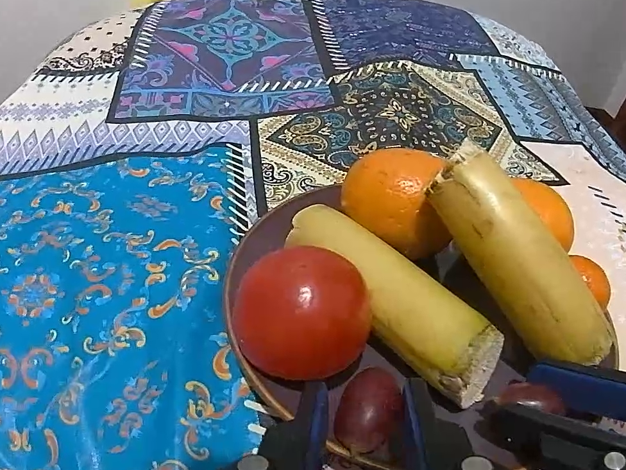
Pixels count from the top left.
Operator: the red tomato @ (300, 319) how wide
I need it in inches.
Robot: 1.9
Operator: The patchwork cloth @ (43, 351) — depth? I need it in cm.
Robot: 13.6
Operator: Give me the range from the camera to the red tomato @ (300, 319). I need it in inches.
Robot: 4.9
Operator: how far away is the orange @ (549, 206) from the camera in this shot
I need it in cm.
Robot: 19.3
